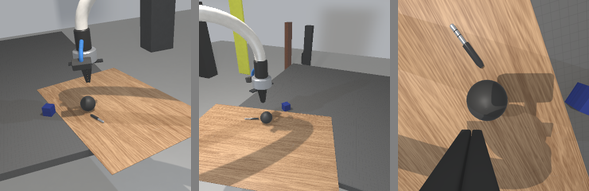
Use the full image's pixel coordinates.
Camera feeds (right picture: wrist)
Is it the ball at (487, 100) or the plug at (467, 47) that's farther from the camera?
the plug
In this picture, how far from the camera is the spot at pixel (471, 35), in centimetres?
about 17.4 cm
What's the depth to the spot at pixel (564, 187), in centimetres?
about 27.3 cm
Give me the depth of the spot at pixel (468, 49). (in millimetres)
about 170 mm
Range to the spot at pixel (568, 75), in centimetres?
about 19.9 cm
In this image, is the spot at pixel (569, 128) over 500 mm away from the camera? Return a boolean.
false
